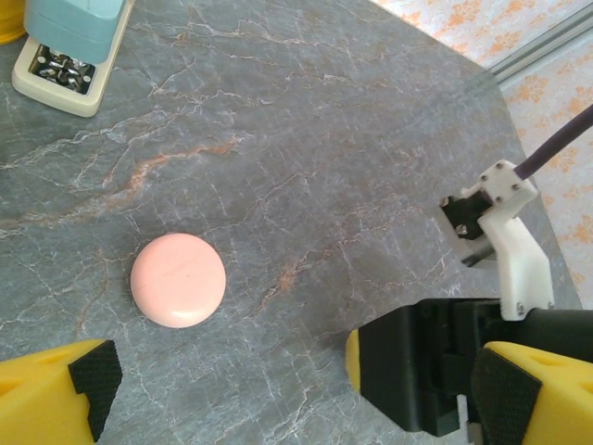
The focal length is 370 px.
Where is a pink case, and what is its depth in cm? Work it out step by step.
Location: (178, 279)
Opposite edges: (144, 247), (211, 314)
Size in the image = √((211 - 144)² + (314 - 247)²) = 95 px
True size ≈ 4.9 cm
Depth = focal length × true size / size in the image = 370 × 4.9 / 95 = 19.1 cm
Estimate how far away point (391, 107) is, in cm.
40.7
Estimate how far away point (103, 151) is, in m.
0.202
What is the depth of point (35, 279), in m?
0.166
